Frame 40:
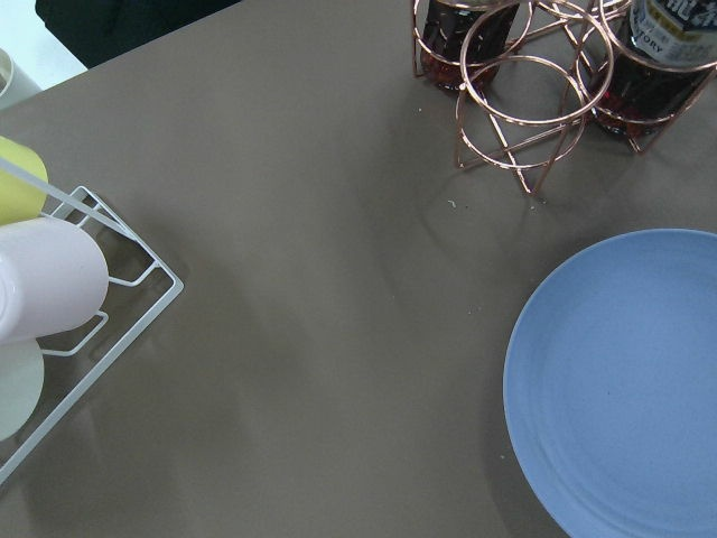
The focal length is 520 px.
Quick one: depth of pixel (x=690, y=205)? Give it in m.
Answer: 0.386 meters
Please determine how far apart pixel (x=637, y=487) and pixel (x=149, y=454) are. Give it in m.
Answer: 0.346 meters
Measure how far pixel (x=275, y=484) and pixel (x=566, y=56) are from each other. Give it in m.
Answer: 0.406 meters
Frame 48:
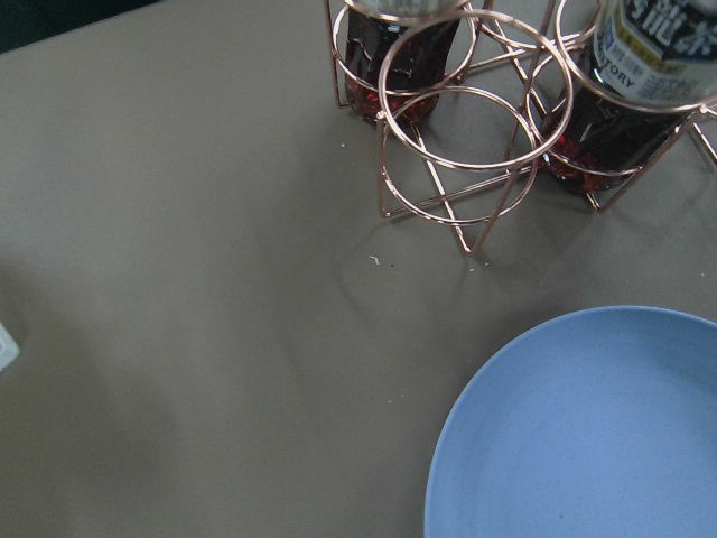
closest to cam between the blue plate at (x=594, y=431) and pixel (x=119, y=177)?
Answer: the blue plate at (x=594, y=431)
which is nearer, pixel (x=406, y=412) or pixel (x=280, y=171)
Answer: pixel (x=406, y=412)
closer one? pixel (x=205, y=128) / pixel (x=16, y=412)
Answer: pixel (x=16, y=412)
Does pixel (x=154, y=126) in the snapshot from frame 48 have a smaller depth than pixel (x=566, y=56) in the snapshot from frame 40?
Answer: yes
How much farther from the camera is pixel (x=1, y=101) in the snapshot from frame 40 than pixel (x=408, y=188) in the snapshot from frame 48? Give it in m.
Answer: 0.190 meters
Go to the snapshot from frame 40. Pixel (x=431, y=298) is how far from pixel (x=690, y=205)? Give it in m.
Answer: 0.204 meters
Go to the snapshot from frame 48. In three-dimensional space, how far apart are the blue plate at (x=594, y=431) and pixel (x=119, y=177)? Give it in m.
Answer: 0.339 meters
